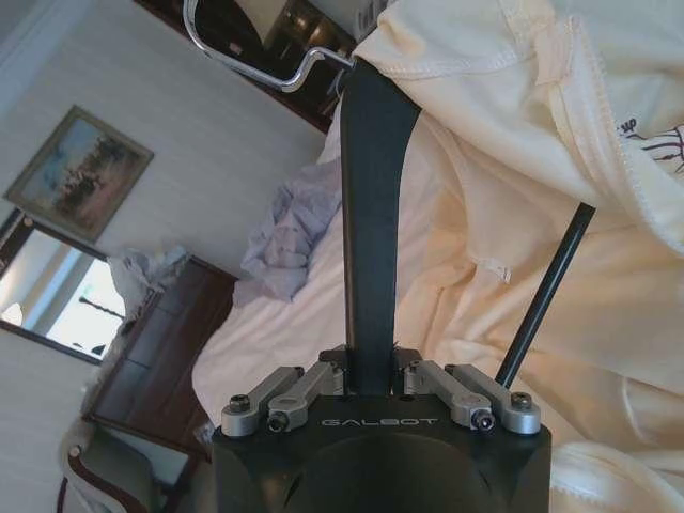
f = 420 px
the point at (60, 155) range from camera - 2816 mm
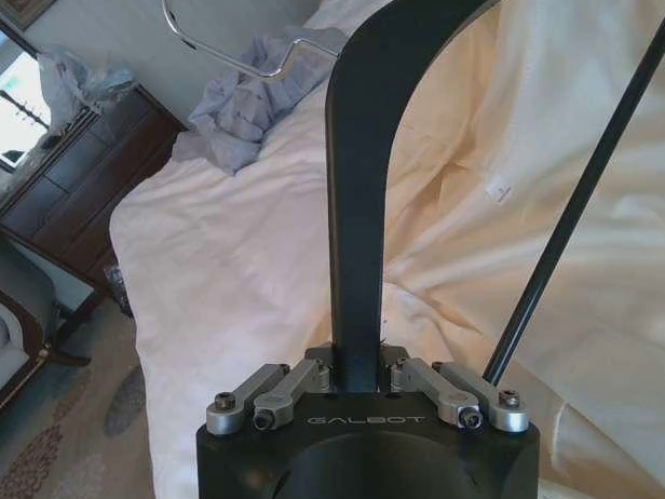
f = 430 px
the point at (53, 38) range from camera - 2531 mm
